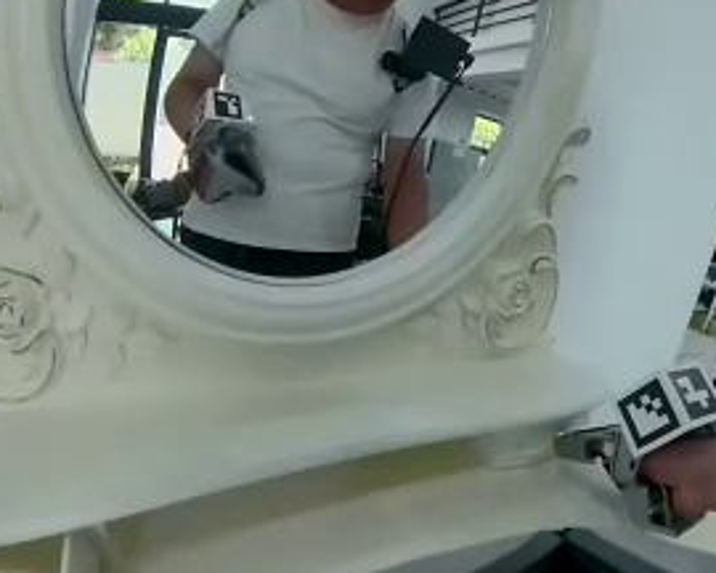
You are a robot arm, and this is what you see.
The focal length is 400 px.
Camera-wise, the spot at (197, 545) or the spot at (682, 481), which is closer?
the spot at (682, 481)

Camera distance of the spot at (285, 457)?
344 millimeters

Identify whichever of the spot at (444, 346) and the spot at (507, 149) lies farther from the camera.
the spot at (444, 346)

Estimate the camera's range to the spot at (346, 537).
360 millimeters

